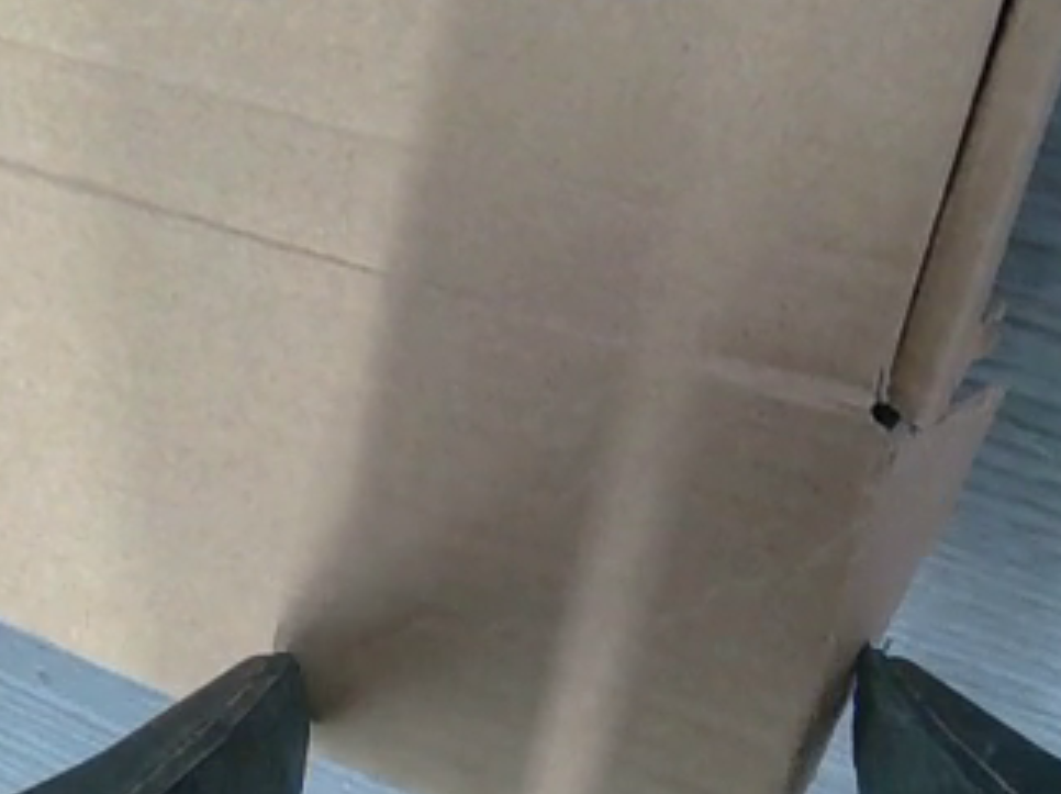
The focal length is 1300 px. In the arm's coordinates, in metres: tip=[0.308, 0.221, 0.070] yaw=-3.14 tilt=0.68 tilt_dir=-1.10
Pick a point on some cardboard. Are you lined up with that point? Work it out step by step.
Cardboard: at (380, 192)
Going straight down, the gripper lands at: (566, 674)
Offset right in the image ≈ -0.015 m
Offset up in the image ≈ 0.054 m
Image right, in the arm's axes = (cos(yaw), sin(yaw)) = (cos(-3.14), sin(-3.14)) = (-1.000, -0.002)
Image up, in the arm's axes = (-sin(yaw), cos(yaw)) = (0.002, -1.000)
Move = offset right * image right + offset up * image up = -0.015 * (-1.000, -0.002) + 0.054 * (0.002, -1.000) = (0.015, -0.054) m
New position = tip + move = (0.308, 0.221) + (0.015, -0.054) = (0.323, 0.167) m
Length of the move = sqrt(0.015^2 + (-0.054)^2) = 0.056 m
Lined up (within 0.02 m)? 0.056 >= 0.02, so no
